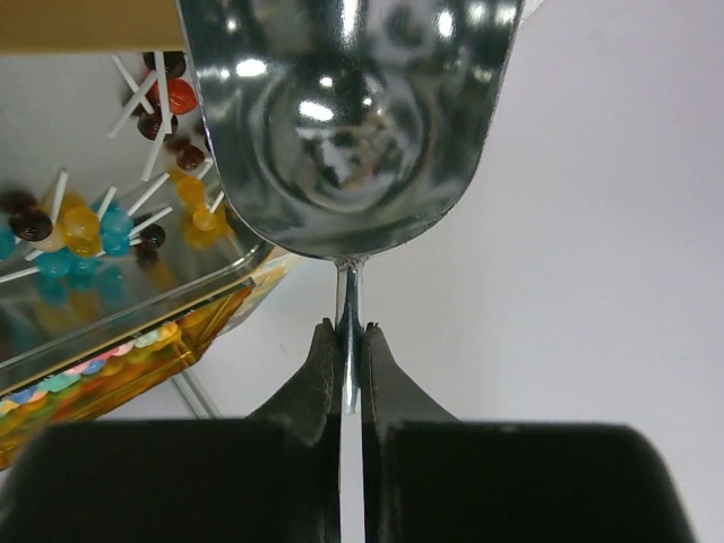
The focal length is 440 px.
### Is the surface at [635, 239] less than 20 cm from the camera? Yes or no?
no

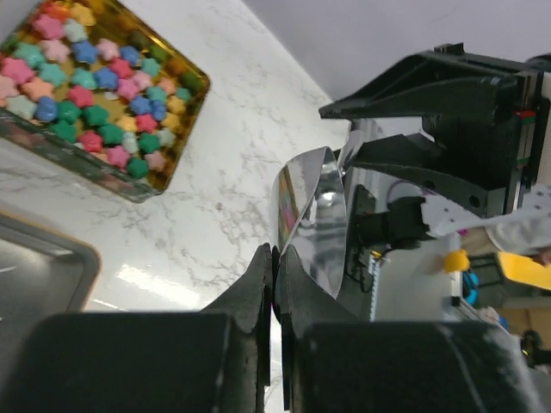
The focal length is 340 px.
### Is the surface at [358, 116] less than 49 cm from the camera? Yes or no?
yes

